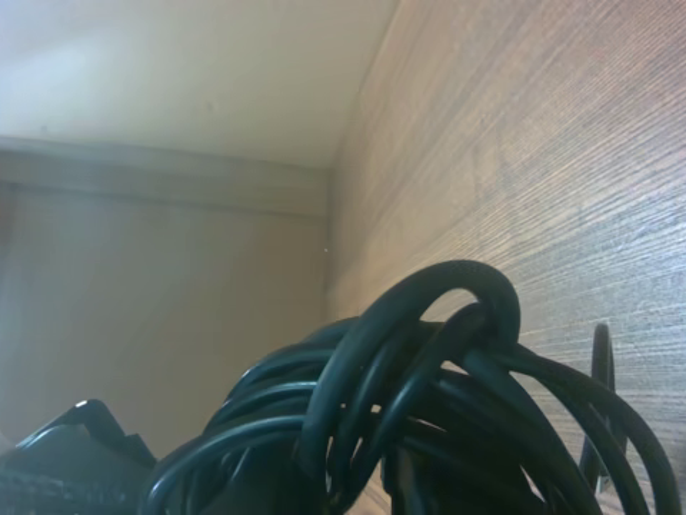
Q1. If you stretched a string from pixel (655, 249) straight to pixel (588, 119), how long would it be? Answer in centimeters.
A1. 8.1 cm

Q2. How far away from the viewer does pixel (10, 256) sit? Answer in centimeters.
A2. 85.4 cm

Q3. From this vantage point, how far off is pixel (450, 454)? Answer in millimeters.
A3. 82 mm

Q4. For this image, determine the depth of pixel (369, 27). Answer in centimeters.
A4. 62.8 cm

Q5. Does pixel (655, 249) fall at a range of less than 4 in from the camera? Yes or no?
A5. No

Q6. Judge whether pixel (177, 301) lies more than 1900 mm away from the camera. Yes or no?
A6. No

